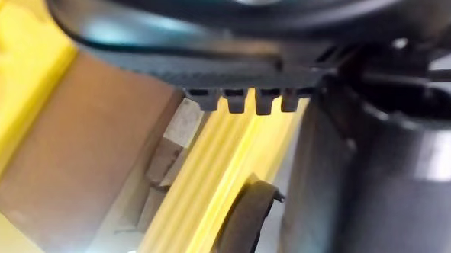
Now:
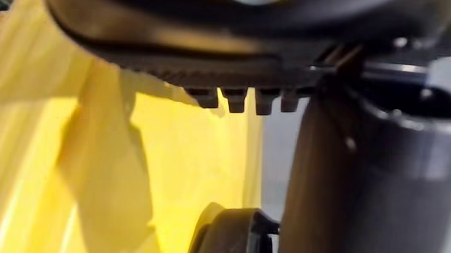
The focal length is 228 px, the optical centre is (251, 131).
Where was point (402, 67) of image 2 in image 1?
moved
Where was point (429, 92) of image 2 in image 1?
on the gripper
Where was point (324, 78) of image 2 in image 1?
on the gripper
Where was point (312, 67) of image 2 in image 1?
on the gripper
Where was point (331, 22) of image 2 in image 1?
on the gripper
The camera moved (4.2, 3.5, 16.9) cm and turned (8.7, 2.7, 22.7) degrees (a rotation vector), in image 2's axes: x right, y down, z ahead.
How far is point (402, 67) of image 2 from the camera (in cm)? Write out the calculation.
Match in image 1: it moved, so can't triangulate
Depth ≈ 4.9 cm
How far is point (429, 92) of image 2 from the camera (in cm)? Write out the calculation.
Match in image 1: it moves with the camera, so can't triangulate
Depth ≈ 4.9 cm
